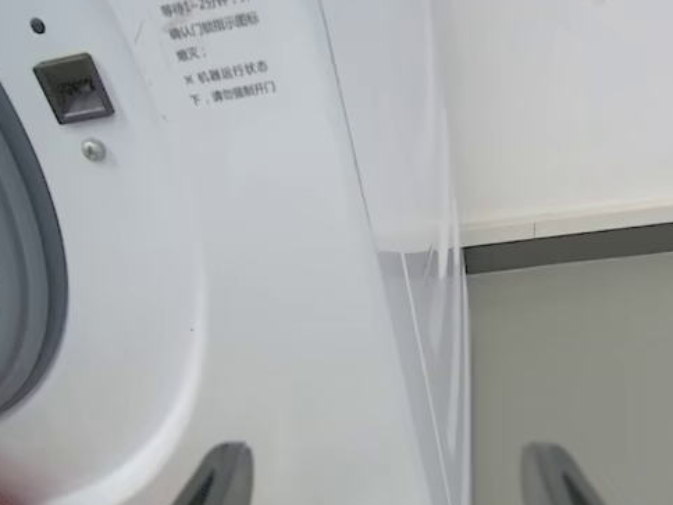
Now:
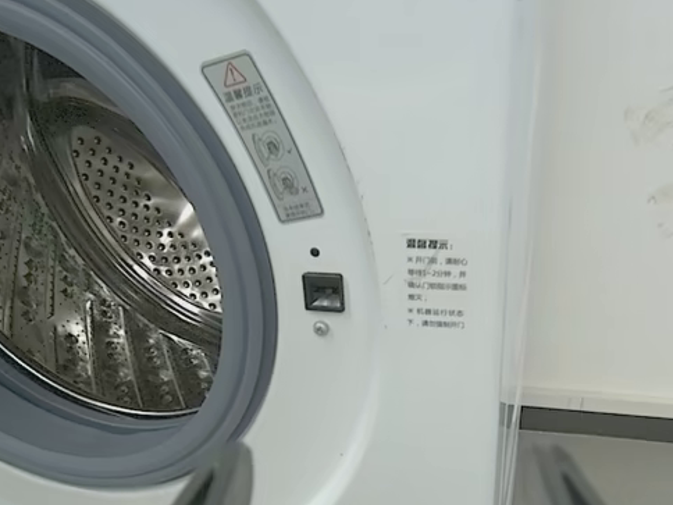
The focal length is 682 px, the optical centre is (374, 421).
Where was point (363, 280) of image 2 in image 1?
[115, 51]
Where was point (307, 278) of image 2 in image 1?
[44, 73]
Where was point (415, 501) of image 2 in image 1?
[295, 371]
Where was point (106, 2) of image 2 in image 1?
out of view
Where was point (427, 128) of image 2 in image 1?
out of view
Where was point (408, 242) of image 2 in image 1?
out of view
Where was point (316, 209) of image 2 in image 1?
out of view
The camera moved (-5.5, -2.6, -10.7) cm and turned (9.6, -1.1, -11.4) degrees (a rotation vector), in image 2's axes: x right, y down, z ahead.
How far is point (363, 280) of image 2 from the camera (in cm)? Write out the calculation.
In image 1: (115, 51)
Lens distortion: small
Corrected for the turn = (115, 51) rotated by (-9.6, 1.1, 11.4) degrees = (210, 151)
Shift in x = 210 - 363 = -153 px
Pixels from centre = 210 - 374 = -164 px
Depth = (focal length * move right - pixels from centre * move ahead) / shift = (682 * (-5.5) - (-164) * (-10.7)) / (-153) = (-3751 - 1754.8) / (-153) = -5505.8 / (-153) = 36.0 cm
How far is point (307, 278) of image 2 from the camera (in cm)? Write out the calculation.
In image 1: (44, 73)
Lens distortion: small
Corrected for the turn = (44, 73) rotated by (-9.6, 1.1, 11.4) degrees = (141, 157)
Shift in x = 141 - 307 = -166 px
Pixels from centre = 141 - 374 = -233 px
Depth = (focal length * move right - pixels from centre * move ahead) / shift = (682 * (-5.5) - (-233) * (-10.7)) / (-166) = (-3751 - 2493.1) / (-166) = -6244.1 / (-166) = 37.6 cm
